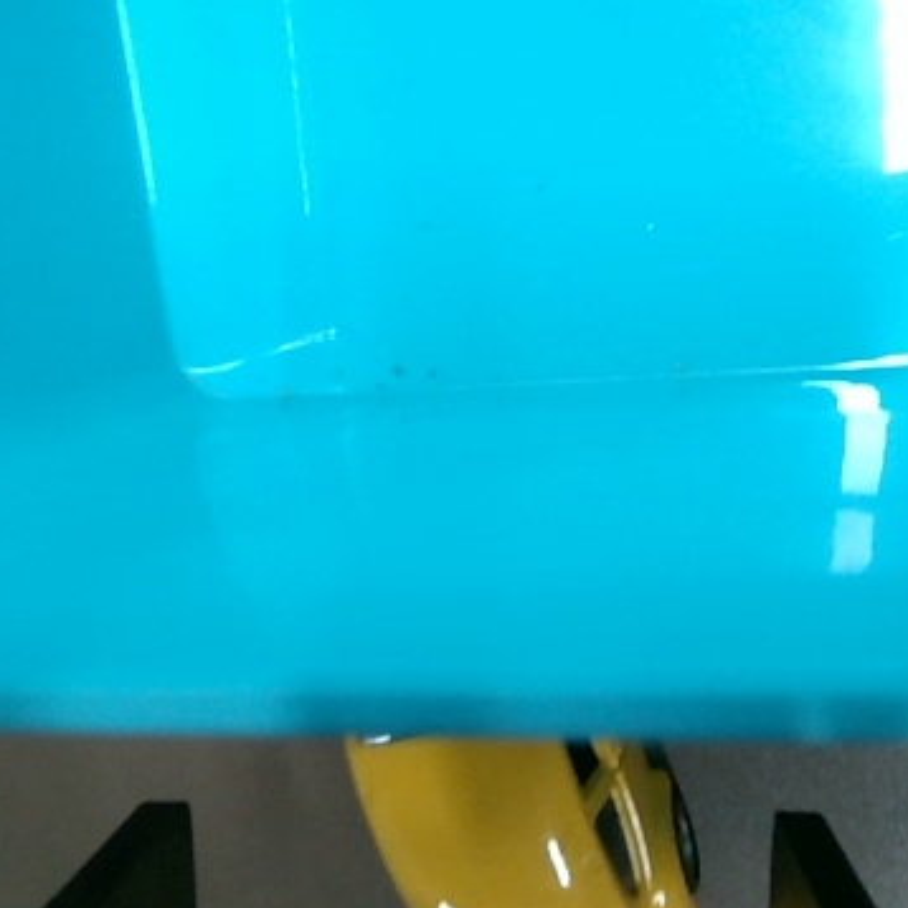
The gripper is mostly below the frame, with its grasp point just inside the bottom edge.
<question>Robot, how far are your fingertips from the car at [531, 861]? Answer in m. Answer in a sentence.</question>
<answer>The gap from the gripper tips to the car at [531, 861] is around 0.012 metres.</answer>
